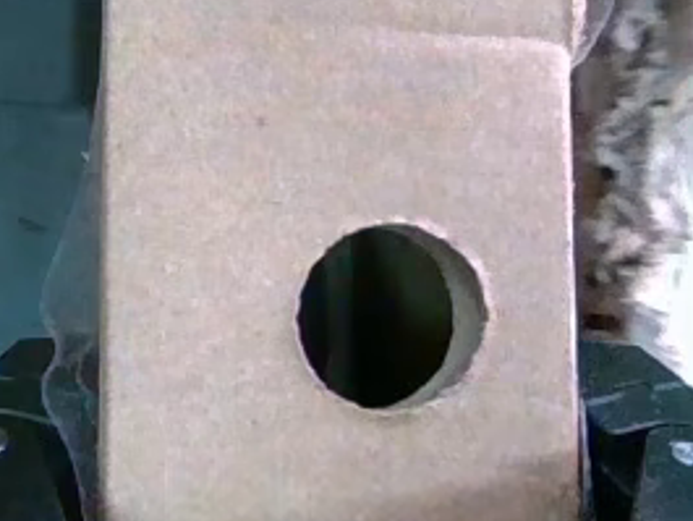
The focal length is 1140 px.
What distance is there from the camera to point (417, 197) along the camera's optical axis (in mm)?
124

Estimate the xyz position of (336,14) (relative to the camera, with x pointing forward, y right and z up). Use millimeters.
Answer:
(122, -1, 26)

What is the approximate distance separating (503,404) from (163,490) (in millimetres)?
38

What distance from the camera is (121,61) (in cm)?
11.7

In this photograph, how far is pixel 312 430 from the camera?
121mm

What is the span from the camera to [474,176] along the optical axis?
4.93 inches

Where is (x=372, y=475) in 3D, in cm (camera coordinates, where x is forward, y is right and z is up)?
(12.2, 0.3, -2.3)

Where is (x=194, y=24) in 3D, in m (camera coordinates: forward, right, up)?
(0.119, -0.016, 0.025)

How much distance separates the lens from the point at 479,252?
0.411 feet

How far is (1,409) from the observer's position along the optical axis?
12.3 cm

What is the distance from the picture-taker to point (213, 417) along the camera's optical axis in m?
0.12

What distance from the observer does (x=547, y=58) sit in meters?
0.13

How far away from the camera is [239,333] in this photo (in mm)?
119
